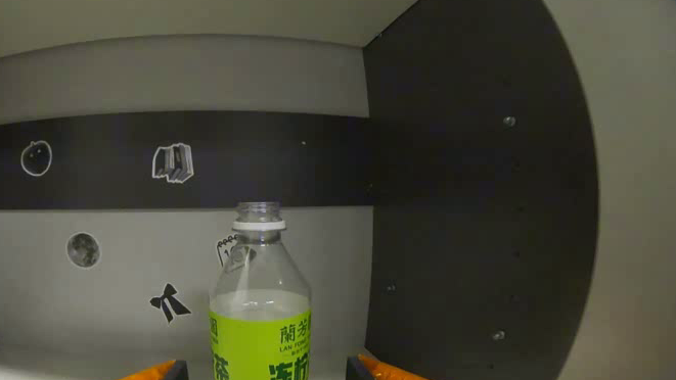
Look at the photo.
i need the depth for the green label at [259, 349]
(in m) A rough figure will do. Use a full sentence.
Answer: Measured from the camera, the green label at [259, 349] is 0.15 m away.
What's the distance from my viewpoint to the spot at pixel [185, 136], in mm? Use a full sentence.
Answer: From the lens, the spot at pixel [185, 136] is about 308 mm away.
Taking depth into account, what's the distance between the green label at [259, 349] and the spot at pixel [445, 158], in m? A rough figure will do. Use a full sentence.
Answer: The distance of the green label at [259, 349] from the spot at pixel [445, 158] is about 0.21 m.
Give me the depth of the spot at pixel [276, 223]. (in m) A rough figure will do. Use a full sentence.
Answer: Seen from the camera, the spot at pixel [276, 223] lies at a depth of 0.18 m.
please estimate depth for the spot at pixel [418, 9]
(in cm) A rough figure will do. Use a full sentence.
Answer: The spot at pixel [418, 9] sits 27 cm from the camera.
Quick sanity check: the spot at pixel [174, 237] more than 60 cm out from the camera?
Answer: No
